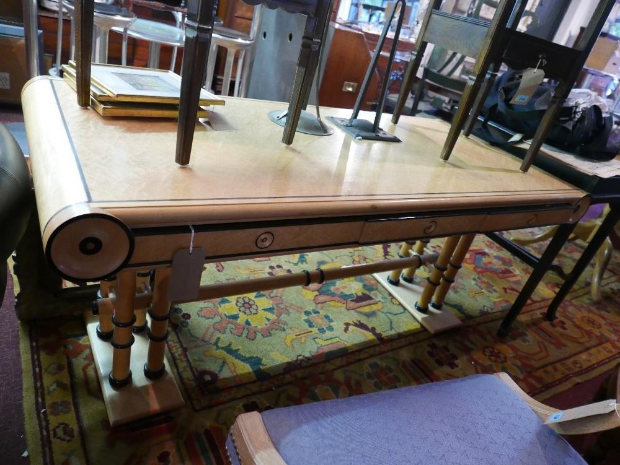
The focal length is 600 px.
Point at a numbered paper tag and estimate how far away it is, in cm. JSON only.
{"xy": [186, 274], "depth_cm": 102.3}
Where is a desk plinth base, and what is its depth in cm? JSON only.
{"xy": [139, 386], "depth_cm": 137.6}
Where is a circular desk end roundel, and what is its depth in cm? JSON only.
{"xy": [87, 243], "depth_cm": 89.6}
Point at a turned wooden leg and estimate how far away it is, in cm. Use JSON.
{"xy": [123, 329], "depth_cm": 124.7}
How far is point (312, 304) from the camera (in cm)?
188.1
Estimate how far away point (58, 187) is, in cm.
93.7
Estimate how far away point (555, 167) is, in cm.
165.8
